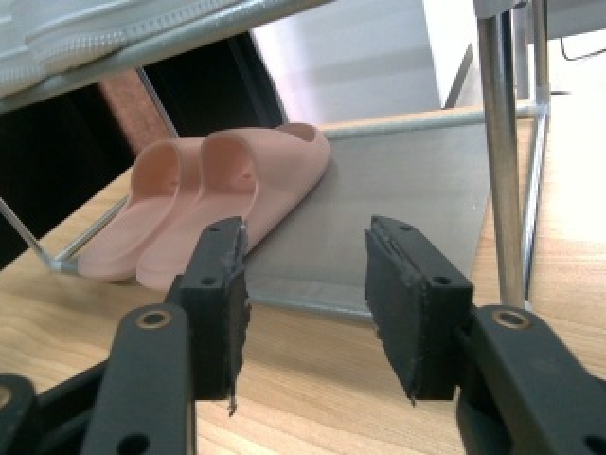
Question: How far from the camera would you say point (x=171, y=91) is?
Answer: 1.647 m

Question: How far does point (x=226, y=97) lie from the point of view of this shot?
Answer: 1.641 m

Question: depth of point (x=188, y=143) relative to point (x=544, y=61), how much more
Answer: 0.069 m

